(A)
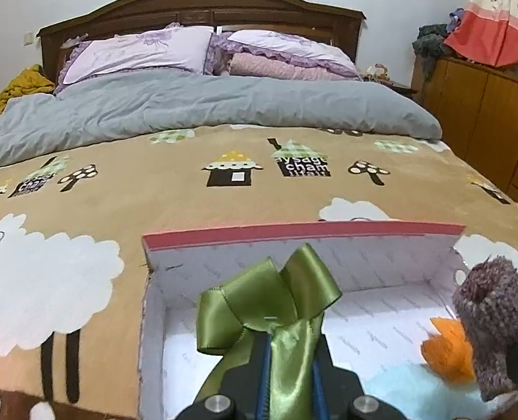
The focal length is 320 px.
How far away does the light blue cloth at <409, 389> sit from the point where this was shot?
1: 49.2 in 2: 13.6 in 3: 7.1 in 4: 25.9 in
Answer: 3: 7.1 in
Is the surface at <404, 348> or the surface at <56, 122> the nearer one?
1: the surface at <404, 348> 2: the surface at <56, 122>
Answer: 1: the surface at <404, 348>
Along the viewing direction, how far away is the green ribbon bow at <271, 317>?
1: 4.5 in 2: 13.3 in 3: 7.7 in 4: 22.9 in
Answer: 1: 4.5 in
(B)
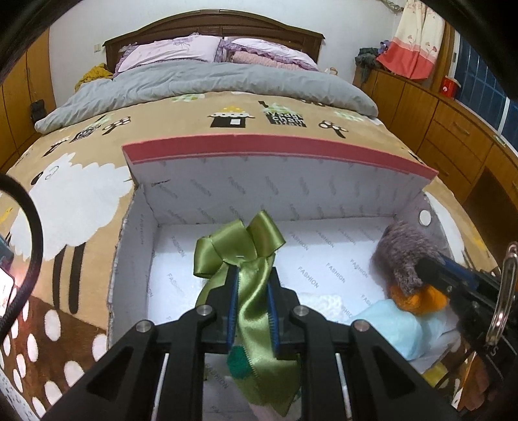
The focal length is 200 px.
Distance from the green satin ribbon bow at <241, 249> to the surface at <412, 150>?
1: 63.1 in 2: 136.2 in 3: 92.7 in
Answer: 1: 63.1 in
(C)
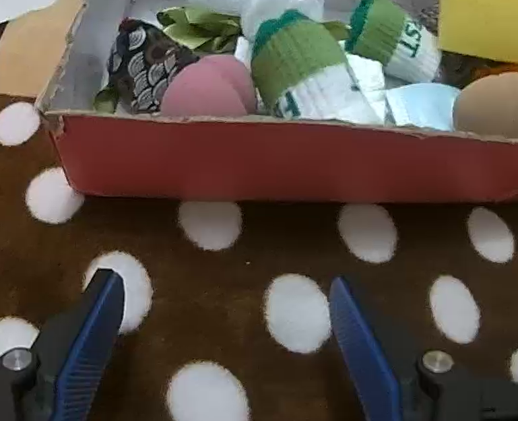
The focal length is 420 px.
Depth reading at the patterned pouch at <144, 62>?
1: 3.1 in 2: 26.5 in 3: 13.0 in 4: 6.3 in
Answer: 4: 6.3 in
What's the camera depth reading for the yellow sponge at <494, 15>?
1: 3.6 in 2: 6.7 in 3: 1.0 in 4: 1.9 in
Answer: 2: 6.7 in
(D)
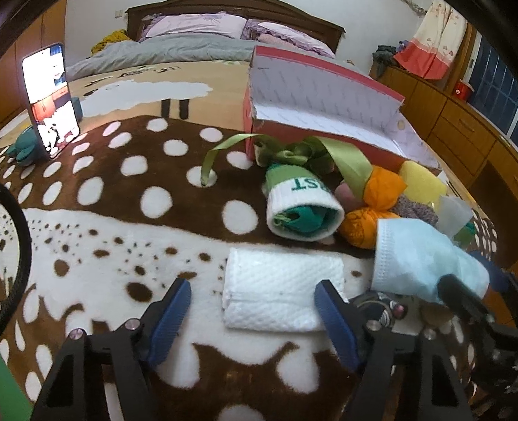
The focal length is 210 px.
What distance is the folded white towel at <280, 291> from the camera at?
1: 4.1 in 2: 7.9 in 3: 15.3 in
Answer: 1: 4.1 in
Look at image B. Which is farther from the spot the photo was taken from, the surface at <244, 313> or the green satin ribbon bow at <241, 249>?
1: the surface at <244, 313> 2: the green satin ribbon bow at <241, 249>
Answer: 2: the green satin ribbon bow at <241, 249>
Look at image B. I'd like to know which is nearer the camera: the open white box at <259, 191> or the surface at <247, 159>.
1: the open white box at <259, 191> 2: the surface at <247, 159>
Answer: 2: the surface at <247, 159>
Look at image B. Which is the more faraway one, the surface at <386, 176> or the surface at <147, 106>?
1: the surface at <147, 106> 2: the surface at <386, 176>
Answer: 1: the surface at <147, 106>
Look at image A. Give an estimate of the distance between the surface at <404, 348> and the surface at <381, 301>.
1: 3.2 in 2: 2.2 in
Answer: 2: 2.2 in
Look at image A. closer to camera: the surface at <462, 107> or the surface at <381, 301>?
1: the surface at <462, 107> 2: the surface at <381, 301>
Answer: 2: the surface at <381, 301>
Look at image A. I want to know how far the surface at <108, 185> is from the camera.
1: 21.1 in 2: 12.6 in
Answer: 1: 21.1 in
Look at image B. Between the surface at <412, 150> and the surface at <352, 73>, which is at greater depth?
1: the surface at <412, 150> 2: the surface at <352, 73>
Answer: 2: the surface at <352, 73>
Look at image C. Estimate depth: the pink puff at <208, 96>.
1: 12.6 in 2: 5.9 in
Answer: 2: 5.9 in
